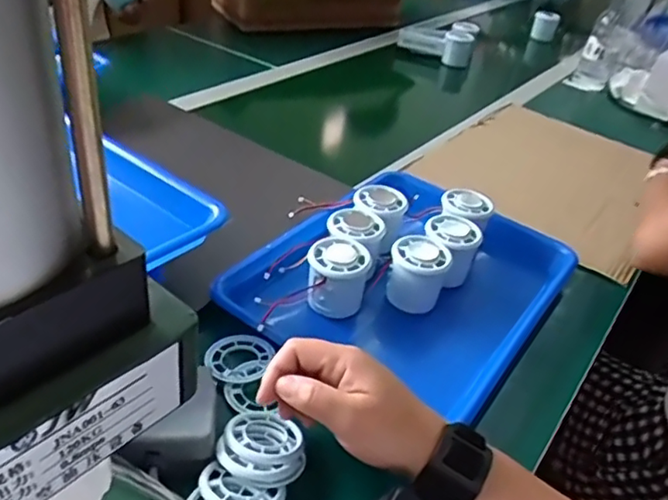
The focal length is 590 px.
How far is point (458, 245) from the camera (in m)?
0.566
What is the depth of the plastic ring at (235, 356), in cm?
47.9
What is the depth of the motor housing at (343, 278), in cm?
53.8
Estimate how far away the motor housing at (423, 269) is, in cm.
55.9
